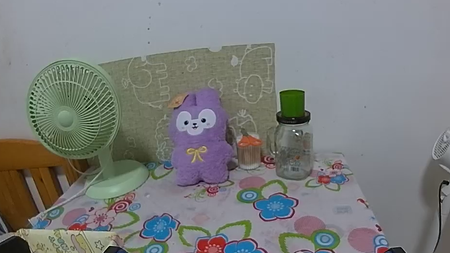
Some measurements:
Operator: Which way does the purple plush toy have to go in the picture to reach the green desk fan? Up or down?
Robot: up
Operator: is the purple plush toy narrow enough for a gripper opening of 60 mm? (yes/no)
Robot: No
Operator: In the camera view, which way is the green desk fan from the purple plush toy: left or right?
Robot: left
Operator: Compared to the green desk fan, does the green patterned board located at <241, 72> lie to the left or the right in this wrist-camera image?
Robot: right
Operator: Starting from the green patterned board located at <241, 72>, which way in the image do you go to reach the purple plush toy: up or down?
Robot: down
